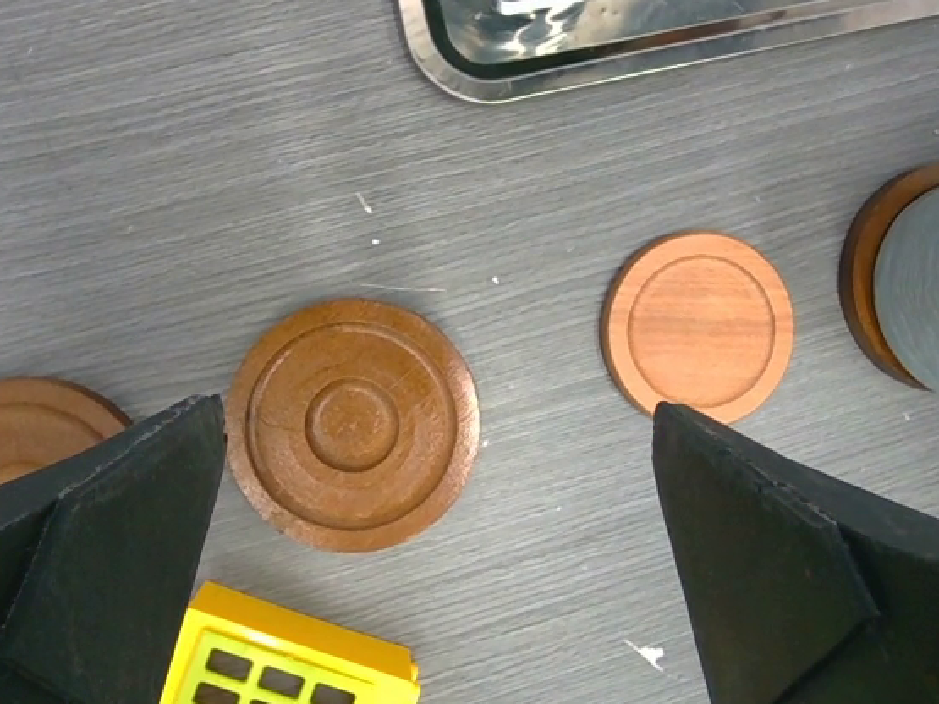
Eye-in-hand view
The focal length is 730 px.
Prompt: What direction, left or right, puts the gripper in line with the coaster @ (863, 269)? Answer in a sentence.
Response: I'd say right.

Prompt: Along the gripper's pointing direction, would the coaster @ (863, 269) lie beyond a 30 cm advance? (Y/N)
Response: N

